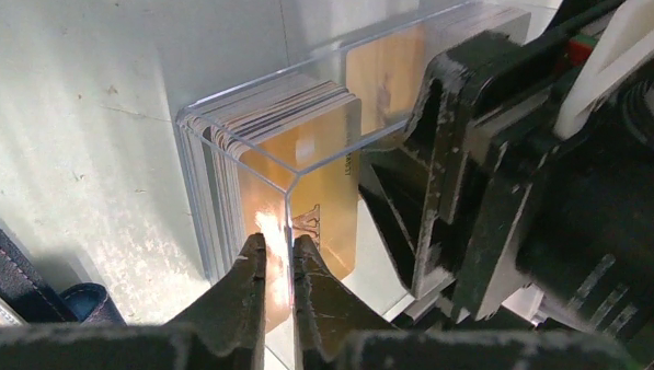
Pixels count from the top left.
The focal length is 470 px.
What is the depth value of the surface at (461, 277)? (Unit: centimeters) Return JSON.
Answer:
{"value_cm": 14.9}
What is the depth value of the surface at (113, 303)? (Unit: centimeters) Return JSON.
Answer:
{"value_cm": 16.3}
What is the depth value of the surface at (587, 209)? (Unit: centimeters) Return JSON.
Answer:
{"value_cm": 12.3}
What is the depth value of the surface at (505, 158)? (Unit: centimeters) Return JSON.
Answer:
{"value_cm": 11.0}
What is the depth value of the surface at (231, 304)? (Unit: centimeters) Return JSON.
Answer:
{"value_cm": 8.7}
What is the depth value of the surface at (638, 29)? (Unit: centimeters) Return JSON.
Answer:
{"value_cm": 10.1}
